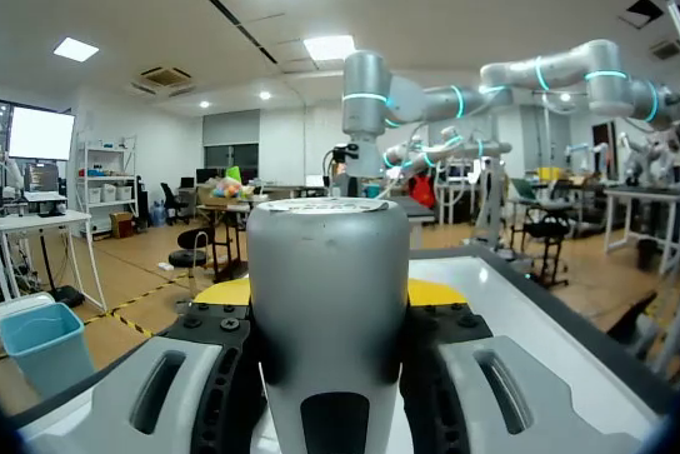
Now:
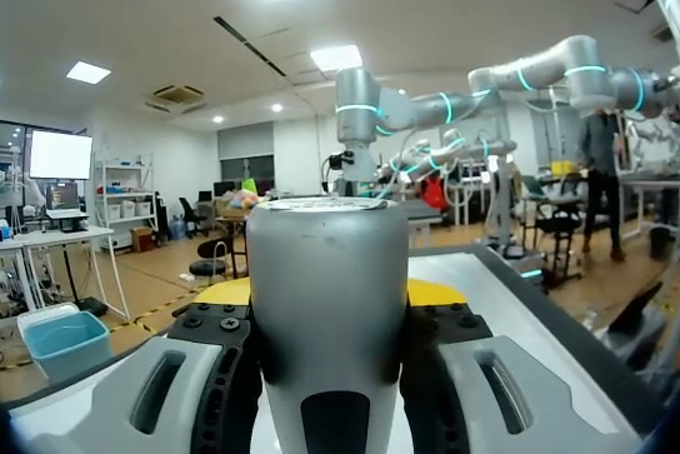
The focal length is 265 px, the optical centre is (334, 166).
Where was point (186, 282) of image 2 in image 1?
[165, 271]
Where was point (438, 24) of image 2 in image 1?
[437, 20]
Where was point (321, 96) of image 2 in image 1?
[311, 86]
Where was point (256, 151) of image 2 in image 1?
[241, 139]
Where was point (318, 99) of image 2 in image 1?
[307, 89]
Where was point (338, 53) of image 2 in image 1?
[333, 42]
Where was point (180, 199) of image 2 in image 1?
[162, 184]
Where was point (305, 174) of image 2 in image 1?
[290, 164]
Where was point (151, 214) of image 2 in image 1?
[132, 199]
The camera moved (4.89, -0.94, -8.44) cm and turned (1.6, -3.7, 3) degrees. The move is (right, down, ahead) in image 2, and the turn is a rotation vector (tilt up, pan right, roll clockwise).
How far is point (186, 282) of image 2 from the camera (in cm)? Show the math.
In image 1: (165, 271)
Lens distortion: too large to triangulate
Estimated depth ~ 237.1 cm
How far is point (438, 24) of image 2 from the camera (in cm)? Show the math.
In image 1: (437, 20)
Lens distortion: too large to triangulate
Estimated depth ~ 247.9 cm
